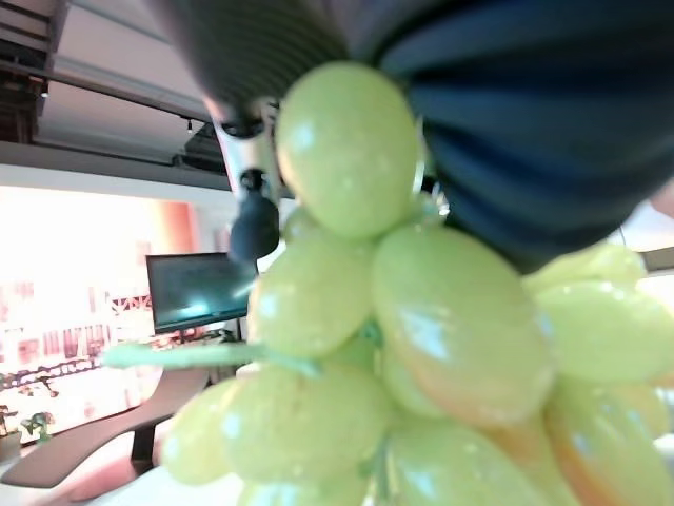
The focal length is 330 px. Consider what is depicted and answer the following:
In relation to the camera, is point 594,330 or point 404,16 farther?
point 594,330

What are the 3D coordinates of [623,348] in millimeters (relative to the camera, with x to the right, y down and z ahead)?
(51, 14, 61)

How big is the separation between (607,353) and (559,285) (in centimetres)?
1.7

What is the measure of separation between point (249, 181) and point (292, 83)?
26 mm

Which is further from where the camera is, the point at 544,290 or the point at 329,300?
the point at 544,290

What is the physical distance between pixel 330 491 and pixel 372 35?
70mm

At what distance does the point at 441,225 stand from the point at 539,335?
0.023m

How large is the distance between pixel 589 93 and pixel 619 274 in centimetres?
4.8

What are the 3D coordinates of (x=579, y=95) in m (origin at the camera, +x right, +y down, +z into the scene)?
(0.028, -0.022, 0.040)

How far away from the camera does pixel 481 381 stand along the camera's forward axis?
0.147ft

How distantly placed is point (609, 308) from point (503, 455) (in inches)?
1.41

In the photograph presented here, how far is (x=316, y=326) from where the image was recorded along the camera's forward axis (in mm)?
51

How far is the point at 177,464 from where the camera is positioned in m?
0.066

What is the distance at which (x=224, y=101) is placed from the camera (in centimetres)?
6.5

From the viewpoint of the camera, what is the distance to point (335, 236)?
5.4cm

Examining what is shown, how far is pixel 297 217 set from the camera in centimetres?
6.2

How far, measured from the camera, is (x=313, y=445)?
5.2cm

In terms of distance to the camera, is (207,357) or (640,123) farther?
(207,357)

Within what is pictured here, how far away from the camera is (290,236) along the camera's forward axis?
61 millimetres

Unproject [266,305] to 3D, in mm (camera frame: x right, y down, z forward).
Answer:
(-13, 6, 53)

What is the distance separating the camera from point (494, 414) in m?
0.047
